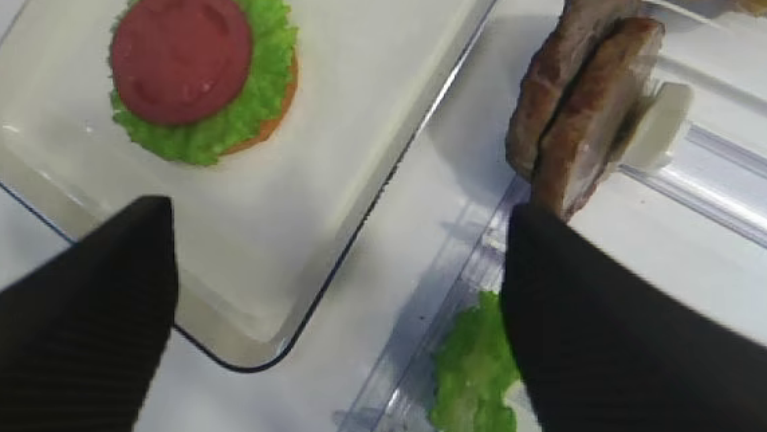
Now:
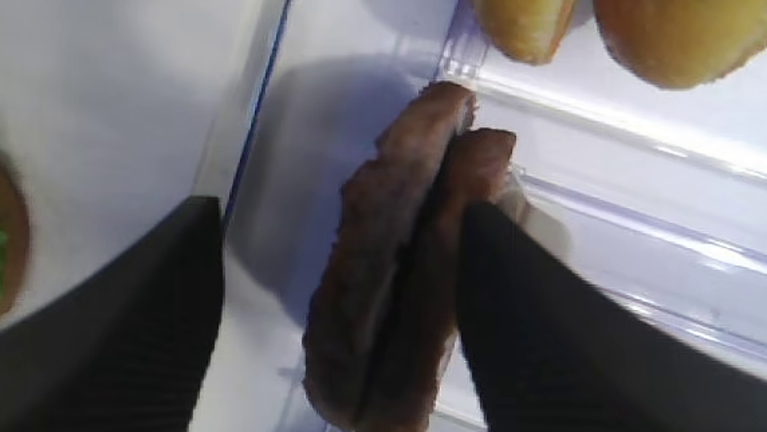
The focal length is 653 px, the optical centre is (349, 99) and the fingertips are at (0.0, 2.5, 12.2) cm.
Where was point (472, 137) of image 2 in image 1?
[634, 19]
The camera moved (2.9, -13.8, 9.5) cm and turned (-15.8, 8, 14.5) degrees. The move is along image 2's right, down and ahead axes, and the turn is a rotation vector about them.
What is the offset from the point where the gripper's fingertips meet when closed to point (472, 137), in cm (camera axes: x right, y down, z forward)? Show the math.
Match in image 1: (634, 19)
Lens distortion: small
Corrected for the turn = (634, 19) rotated by (15.8, -8, -14.5) degrees = (498, -227)
Parallax in y = -227 - 137 = -364 px
Pixels from centre = -227 - 99 = -326 px
Depth = (focal length * move down - pixels from centre * move ahead) / parallax = (653 * (-13.8) - (-326) * 9.5) / (-364) = (-9011.4 - (-3097)) / (-364) = -5914.4 / (-364) = 16.2 cm
Right of the camera = (x - centre x) * depth / focal length = (472 - 349) * 16.2 / 653 = 3.1 cm
Down from the camera = (y - centre y) * depth / focal length = (137 - 99) * 16.2 / 653 = 0.9 cm
Offset = (right, down, depth) - fingertips = (3.1, 0.9, 16.2) - (0.0, 2.5, 12.2) = (3.1, -1.6, 4.0) cm
Between the fingers? no
